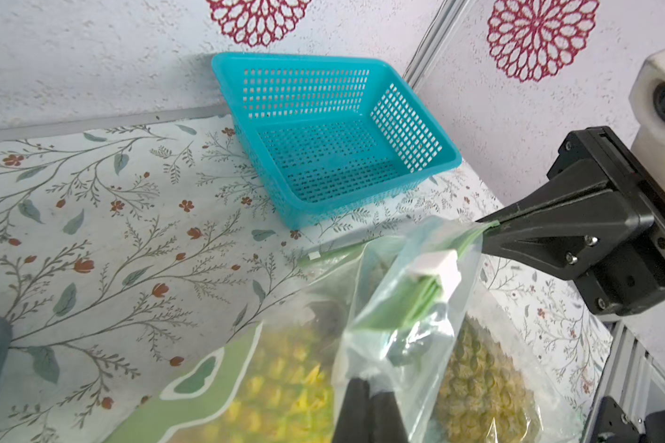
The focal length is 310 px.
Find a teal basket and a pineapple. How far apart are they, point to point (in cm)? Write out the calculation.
Teal basket: at (343, 140), depth: about 60.4 cm
Pineapple: at (484, 412), depth: about 31.4 cm
Offset in the image plane: about 36.2 cm
Depth offset = 60.4 - 31.4 = 29.0 cm
Straight-line distance = sqrt(offset in the image plane^2 + depth offset^2) = sqrt(36.2^2 + 29.0^2) = 46.4 cm
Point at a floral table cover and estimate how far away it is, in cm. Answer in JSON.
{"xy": [121, 240], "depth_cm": 34.8}
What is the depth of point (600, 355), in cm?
58.7
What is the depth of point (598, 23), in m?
0.58
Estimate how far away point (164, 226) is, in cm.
37.5
